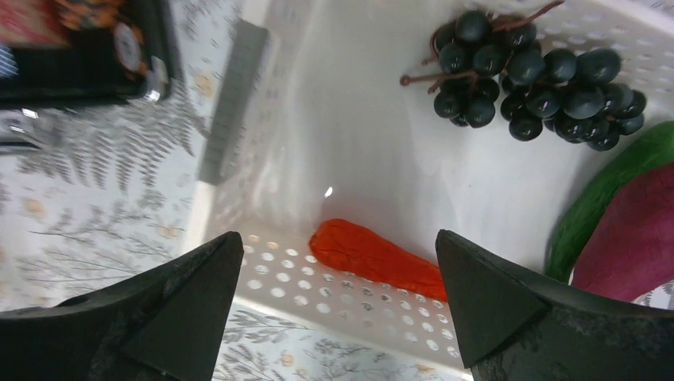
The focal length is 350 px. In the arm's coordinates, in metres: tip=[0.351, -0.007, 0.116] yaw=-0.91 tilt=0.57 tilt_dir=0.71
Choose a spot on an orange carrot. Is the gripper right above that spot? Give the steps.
Orange carrot: pixel (350, 249)
Spot straight below the gripper: (344, 174)
Gap right in the image ≈ 0.005 m
Gap up in the image ≈ -0.047 m
Image right, in the arm's axes = (cos(yaw), sin(yaw)) = (cos(-0.91), sin(-0.91)) = (0.614, -0.790)
Image up, in the arm's axes = (-sin(yaw), cos(yaw)) = (0.790, 0.614)
Move = gap right · image right + gap up · image up = 0.005 · (0.614, -0.790) + (-0.047) · (0.790, 0.614) = (-0.034, -0.033) m
Goal = tip + move = (0.351, -0.007) + (-0.034, -0.033) = (0.317, -0.040) m
Distance to move = √((-0.034)² + (-0.033)²) = 0.047 m
Lined up (within 0.02 m)? 0.047 ≥ 0.02, so no
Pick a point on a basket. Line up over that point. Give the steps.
Basket: pixel (350, 154)
Spot straight below the gripper: (344, 174)
Gap right in the image ≈ 0.005 m
Gap up in the image ≈ 0.014 m
Image right, in the arm's axes = (cos(yaw), sin(yaw)) = (cos(-0.91), sin(-0.91)) = (0.614, -0.790)
Image up, in the arm's axes = (-sin(yaw), cos(yaw)) = (0.790, 0.614)
Move = gap right · image right + gap up · image up = 0.005 · (0.614, -0.790) + 0.014 · (0.790, 0.614) = (0.014, 0.005) m
Goal = tip + move = (0.351, -0.007) + (0.014, 0.005) = (0.365, -0.002) m
Distance to move = √(0.014² + 0.005²) = 0.015 m
Lined up before the move (within 0.02 m)? 0.015 < 0.02, so yes
